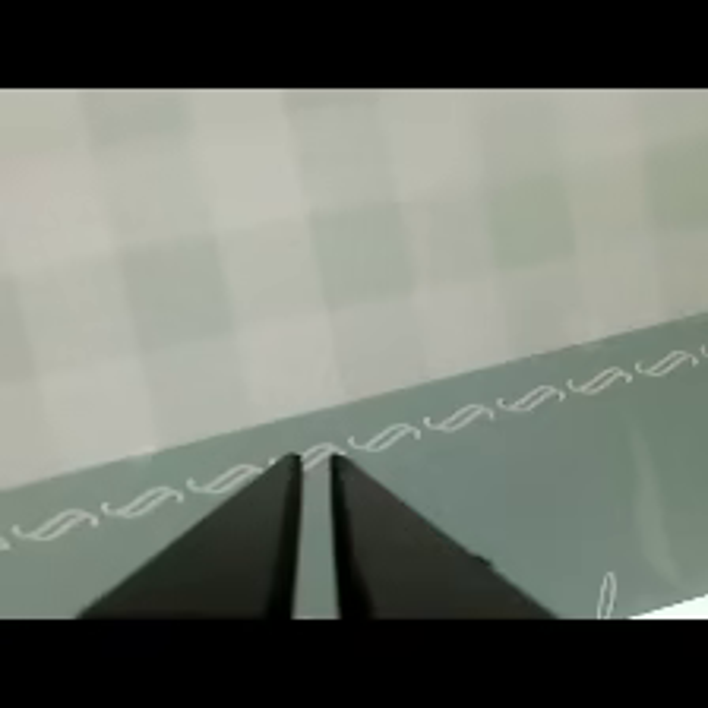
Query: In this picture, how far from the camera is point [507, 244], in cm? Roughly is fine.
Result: 33 cm
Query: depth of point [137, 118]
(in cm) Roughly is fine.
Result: 29 cm
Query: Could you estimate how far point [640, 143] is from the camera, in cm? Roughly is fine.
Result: 34 cm
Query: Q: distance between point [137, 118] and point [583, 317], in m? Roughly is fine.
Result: 0.21 m
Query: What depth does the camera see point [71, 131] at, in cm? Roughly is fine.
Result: 29 cm
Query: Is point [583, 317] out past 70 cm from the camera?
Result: no
